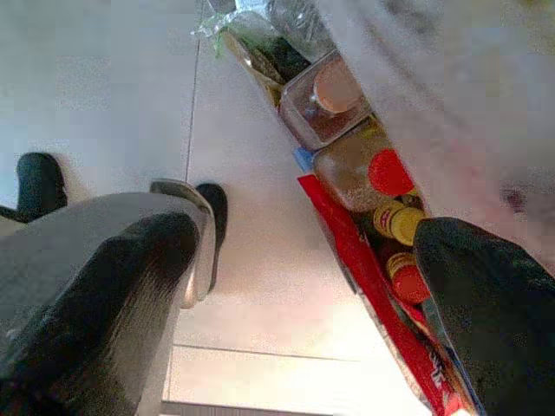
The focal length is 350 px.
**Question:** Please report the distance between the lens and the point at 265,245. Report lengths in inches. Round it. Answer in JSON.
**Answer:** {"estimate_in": 25}

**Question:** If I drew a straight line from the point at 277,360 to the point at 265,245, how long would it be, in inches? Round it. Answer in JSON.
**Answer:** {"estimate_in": 9}

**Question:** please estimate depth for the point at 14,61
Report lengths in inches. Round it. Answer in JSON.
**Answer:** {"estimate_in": 23}

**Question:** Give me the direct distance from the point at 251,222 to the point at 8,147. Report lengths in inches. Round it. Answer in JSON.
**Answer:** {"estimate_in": 17}

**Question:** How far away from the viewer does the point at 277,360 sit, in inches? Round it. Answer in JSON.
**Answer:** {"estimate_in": 26}

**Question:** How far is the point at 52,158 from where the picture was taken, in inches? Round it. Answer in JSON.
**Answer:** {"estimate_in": 24}

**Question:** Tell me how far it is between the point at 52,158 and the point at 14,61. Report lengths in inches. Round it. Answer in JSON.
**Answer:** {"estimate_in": 7}

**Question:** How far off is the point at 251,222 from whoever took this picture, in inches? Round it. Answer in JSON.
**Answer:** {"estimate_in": 25}

